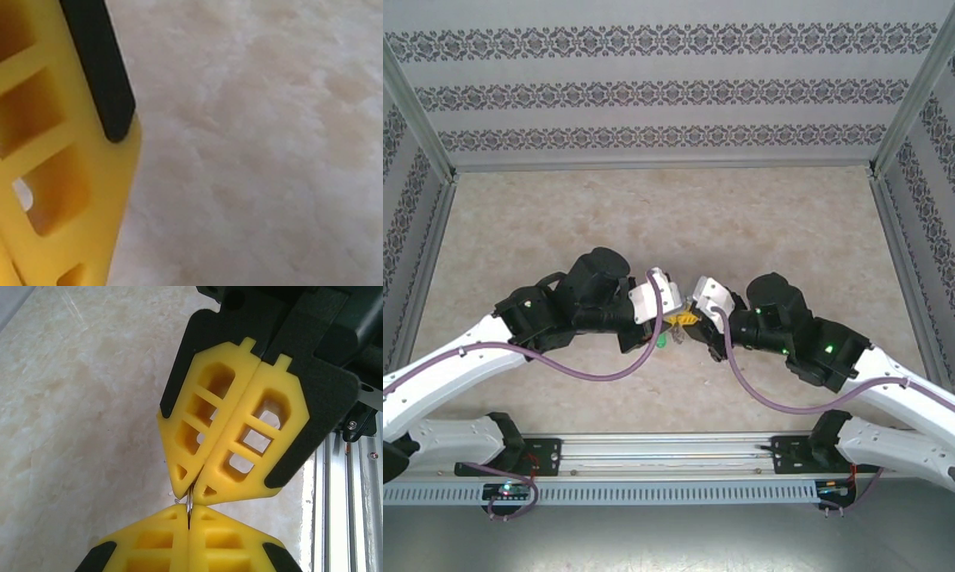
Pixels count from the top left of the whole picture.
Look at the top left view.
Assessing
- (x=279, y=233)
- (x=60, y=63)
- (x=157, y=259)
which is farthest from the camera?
(x=279, y=233)

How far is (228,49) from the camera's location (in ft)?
1.839

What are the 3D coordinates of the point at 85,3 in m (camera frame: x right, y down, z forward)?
(-0.013, -0.018, 0.074)

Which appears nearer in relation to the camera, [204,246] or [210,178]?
[204,246]

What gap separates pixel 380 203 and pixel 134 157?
16.25 inches

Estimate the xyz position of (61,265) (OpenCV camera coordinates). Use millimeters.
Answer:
(-18, 17, 79)

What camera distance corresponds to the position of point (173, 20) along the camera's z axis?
1.889 feet

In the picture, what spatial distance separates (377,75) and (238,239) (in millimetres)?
242

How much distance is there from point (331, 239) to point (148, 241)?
0.430 ft

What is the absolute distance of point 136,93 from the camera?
1.629 ft

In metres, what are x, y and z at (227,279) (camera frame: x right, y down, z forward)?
(0.023, 0.090, 0.393)

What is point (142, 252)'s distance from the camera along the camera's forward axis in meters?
0.393

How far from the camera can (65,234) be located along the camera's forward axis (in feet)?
0.258

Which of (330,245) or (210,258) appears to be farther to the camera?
(330,245)

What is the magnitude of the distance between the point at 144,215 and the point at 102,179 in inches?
13.23

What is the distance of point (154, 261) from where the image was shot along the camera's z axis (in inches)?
15.36

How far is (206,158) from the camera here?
462 millimetres

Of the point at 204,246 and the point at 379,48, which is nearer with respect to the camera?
the point at 204,246

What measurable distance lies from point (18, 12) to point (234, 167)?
0.397 m

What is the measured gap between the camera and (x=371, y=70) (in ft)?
1.897

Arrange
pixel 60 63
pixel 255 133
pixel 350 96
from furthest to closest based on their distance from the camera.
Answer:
pixel 350 96 > pixel 255 133 > pixel 60 63

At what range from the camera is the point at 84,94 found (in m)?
0.076
